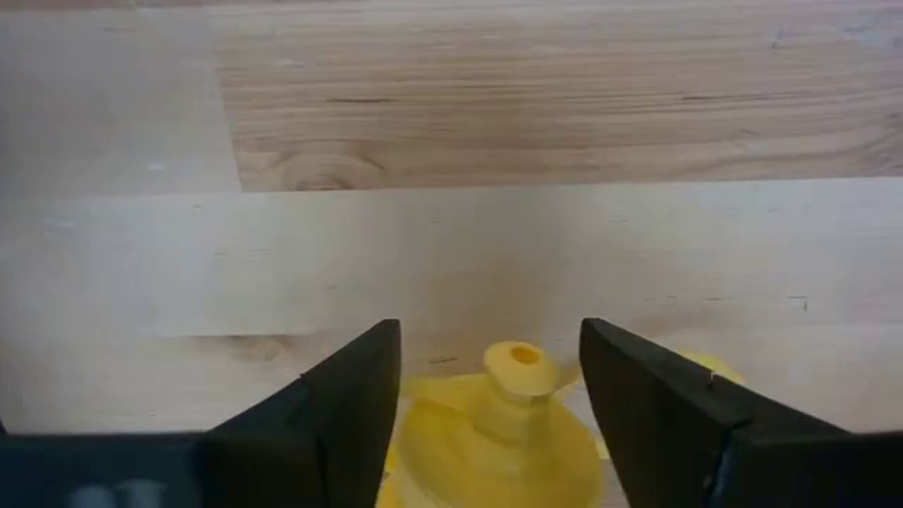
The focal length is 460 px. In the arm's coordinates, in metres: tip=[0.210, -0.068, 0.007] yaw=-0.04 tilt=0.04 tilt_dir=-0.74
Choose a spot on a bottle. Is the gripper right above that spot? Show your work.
Bottle: pixel (502, 422)
Where the gripper would land: (487, 297)
Gap right in the image ≈ -0.001 m
Gap up in the image ≈ -0.006 m
Image right, in the arm's axes = (cos(yaw), sin(yaw)) = (cos(-0.04), sin(-0.04)) = (0.999, -0.040)
Image up, in the arm's axes = (-sin(yaw), cos(yaw)) = (0.040, 0.999)
Move = gap right × image right + gap up × image up = -0.001 × (0.999, -0.040) + (-0.006) × (0.040, 0.999) = (-0.001, -0.006) m
New position = tip + move = (0.210, -0.068) + (-0.001, -0.006) = (0.209, -0.074) m
Length of the move = √((-0.001)² + (-0.006)²) = 0.006 m
Lined up (within 0.02 m)? 0.006 < 0.02, so yes
